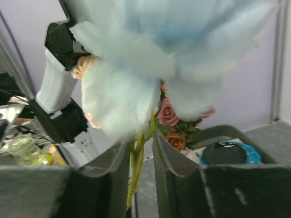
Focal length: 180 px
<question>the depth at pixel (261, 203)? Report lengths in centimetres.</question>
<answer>Approx. 3 cm</answer>
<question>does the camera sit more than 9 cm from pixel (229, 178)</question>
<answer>No</answer>
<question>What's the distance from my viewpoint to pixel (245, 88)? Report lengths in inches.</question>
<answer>Approx. 31 in</answer>
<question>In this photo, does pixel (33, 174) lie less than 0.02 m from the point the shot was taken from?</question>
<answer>No</answer>
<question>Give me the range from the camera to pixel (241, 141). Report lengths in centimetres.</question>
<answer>Approx. 70 cm</answer>
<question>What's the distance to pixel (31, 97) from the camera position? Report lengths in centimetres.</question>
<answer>Approx. 65 cm</answer>
